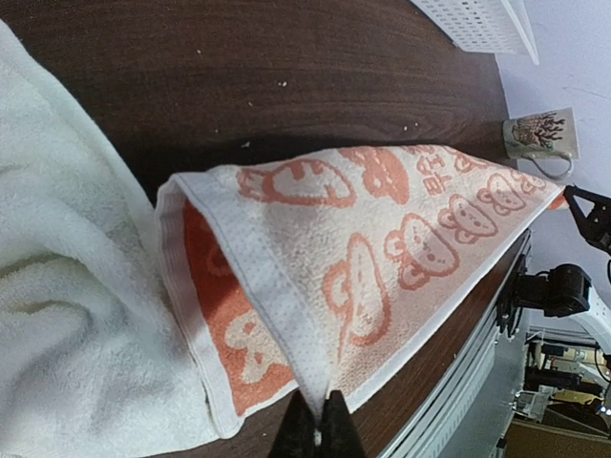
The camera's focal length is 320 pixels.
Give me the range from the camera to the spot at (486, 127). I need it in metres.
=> The spot at (486, 127) sits about 0.421 metres away.
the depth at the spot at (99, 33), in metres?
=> Roughly 0.102 metres.
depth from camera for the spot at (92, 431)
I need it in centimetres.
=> Somewhere near 9.3 centimetres.
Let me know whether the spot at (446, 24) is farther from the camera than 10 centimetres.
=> yes
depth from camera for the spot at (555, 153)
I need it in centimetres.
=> Close to 42.7 centimetres.
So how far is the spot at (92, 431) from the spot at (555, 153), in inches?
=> ~25.2 inches
